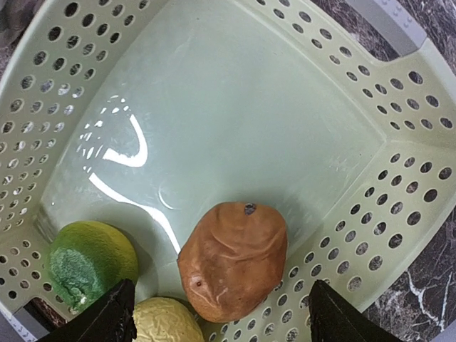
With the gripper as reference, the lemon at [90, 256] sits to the left.
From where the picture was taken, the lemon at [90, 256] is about five inches away.
